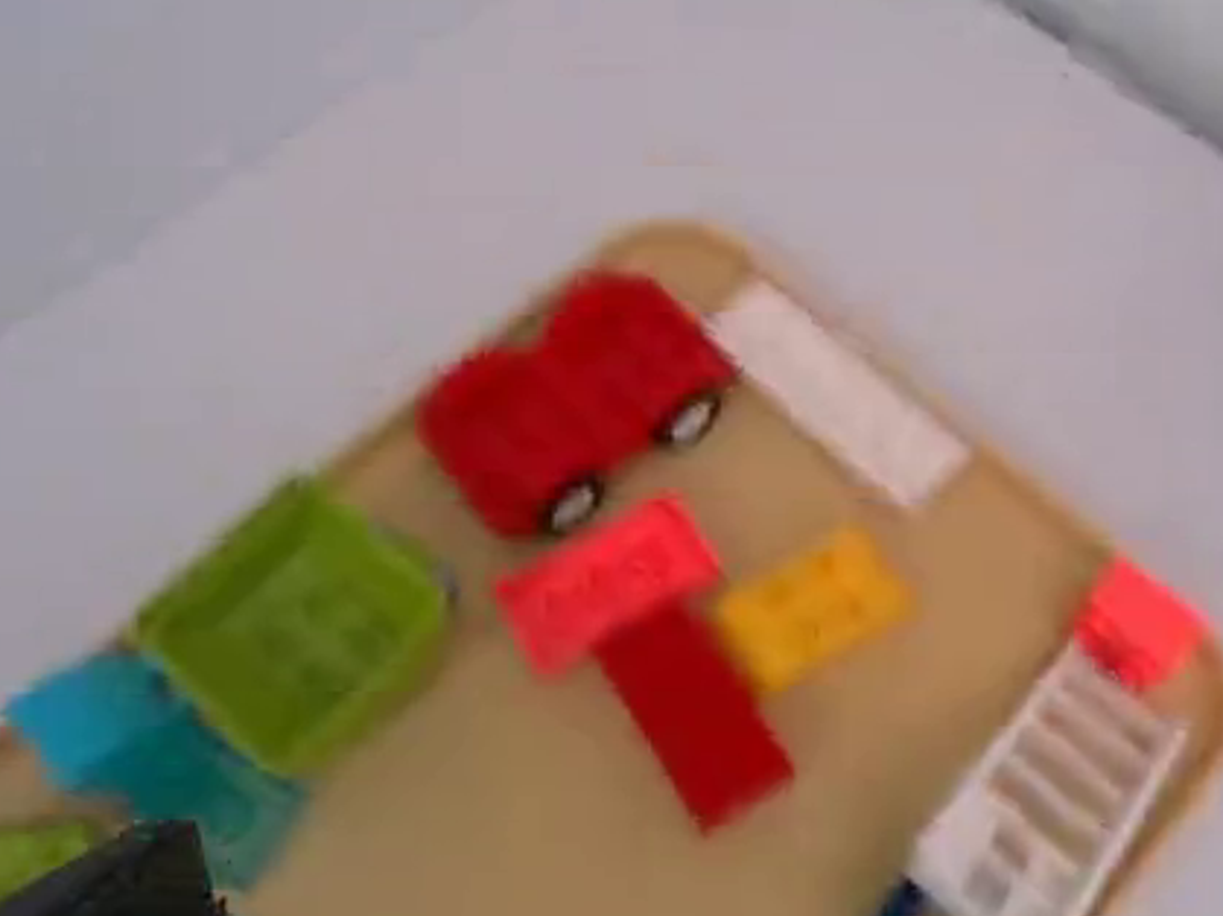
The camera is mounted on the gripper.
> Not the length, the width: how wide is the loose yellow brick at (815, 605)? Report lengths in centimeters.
I'd estimate 3.4 cm.
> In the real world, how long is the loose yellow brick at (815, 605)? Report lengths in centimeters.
It measures roughly 5.4 cm.
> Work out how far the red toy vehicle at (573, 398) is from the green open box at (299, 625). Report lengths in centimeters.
The distance is about 10.8 cm.
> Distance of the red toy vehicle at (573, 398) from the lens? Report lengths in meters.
0.369 m, roughly.
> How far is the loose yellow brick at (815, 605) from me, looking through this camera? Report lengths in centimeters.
Approximately 34.6 cm.
